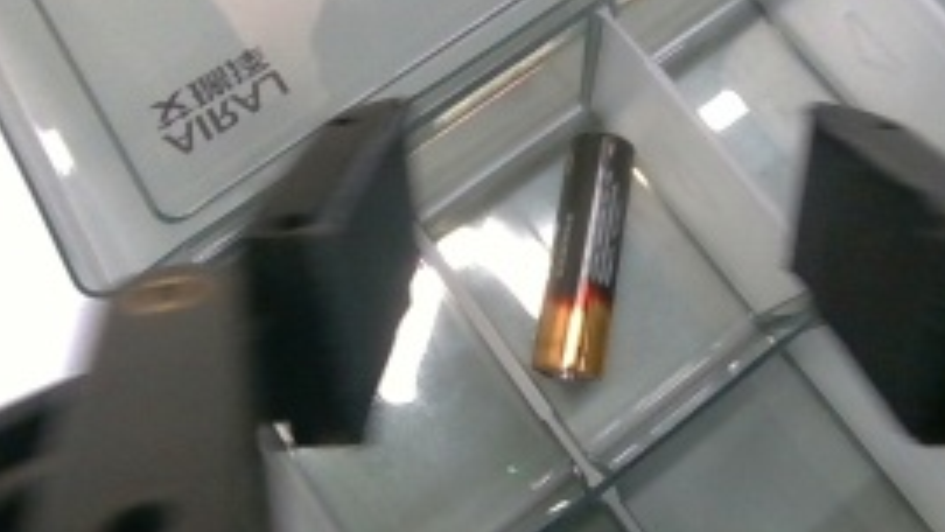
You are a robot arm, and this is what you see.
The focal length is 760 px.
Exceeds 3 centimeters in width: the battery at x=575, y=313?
No.

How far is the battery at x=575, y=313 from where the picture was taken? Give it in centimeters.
14.4 centimeters.

